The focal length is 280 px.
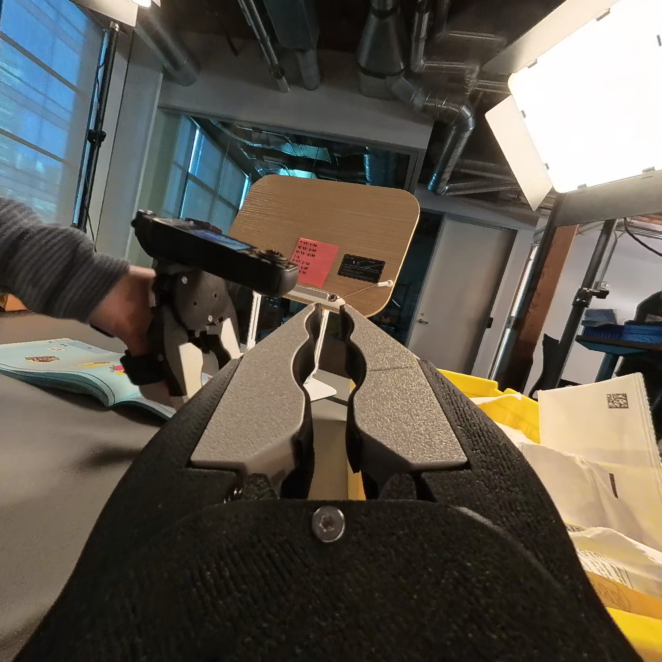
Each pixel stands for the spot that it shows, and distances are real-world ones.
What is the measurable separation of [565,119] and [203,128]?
5009mm

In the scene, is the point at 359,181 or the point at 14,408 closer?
the point at 14,408

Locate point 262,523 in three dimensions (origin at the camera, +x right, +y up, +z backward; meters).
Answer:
(-0.012, -0.035, -0.050)

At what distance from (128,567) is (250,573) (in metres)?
0.020

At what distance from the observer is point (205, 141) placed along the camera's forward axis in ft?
14.202

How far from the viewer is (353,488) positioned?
239 mm

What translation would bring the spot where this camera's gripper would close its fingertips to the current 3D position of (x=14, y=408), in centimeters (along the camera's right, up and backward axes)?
(-27.1, -8.0, -8.5)

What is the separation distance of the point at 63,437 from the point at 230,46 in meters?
4.080

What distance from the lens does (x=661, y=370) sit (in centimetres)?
152.2

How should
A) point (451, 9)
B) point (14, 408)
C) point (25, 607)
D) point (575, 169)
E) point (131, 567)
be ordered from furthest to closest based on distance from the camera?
point (451, 9), point (575, 169), point (14, 408), point (25, 607), point (131, 567)

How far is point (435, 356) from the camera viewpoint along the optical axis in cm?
398.5

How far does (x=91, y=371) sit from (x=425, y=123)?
321.2 centimetres

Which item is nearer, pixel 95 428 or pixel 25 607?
pixel 25 607

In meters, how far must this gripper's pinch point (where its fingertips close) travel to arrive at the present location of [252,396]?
0.082

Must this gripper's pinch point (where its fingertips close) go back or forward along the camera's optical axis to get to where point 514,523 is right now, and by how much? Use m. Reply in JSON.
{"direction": "back", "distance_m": 0.100}

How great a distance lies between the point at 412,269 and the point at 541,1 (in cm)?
257.2

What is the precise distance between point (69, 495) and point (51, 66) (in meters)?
4.105

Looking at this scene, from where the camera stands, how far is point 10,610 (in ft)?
0.385

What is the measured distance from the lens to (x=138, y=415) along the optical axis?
277 mm

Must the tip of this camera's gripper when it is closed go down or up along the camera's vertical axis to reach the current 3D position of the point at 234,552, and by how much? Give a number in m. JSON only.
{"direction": "down", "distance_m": 0.051}

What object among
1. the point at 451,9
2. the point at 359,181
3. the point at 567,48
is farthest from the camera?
the point at 359,181

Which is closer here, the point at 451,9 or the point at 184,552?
the point at 184,552

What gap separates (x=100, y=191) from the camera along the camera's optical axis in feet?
9.907

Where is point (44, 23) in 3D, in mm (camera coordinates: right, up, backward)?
(-2446, 2626, -2376)

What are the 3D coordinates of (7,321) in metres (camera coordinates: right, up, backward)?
(-0.486, 0.014, -0.417)

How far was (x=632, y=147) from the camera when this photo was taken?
0.479 m

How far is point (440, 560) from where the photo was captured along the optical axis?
45 millimetres
